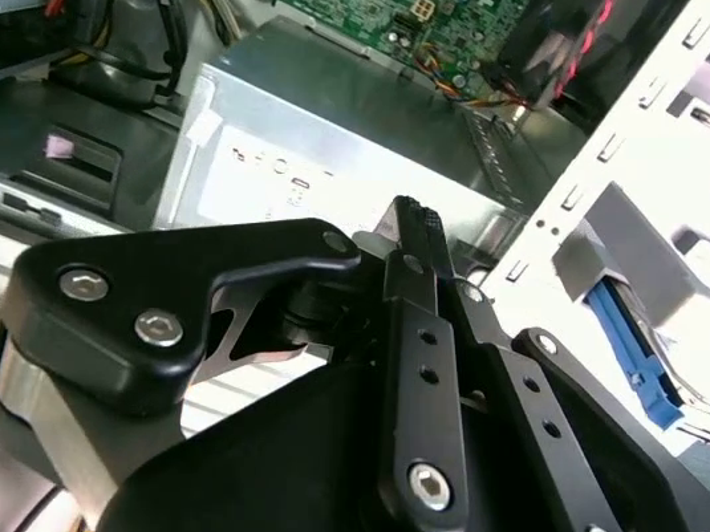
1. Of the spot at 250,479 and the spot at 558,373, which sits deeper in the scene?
The spot at 558,373.
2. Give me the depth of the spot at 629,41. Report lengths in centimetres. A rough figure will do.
18 cm.
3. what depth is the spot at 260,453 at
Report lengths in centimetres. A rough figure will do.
7 cm.
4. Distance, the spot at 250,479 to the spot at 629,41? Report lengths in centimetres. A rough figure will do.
19 cm.
